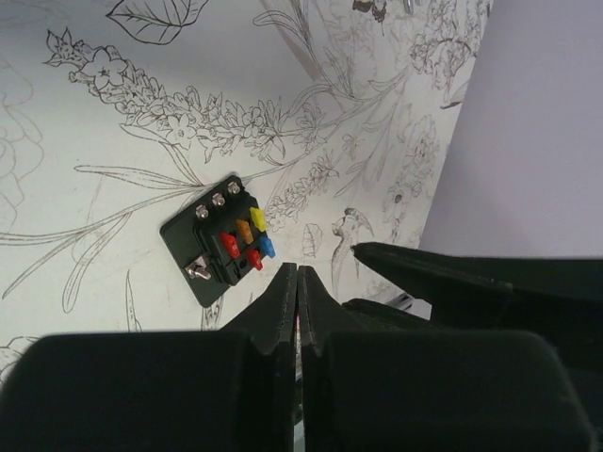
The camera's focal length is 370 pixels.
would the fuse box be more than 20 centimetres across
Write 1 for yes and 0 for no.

0

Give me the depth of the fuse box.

26 centimetres

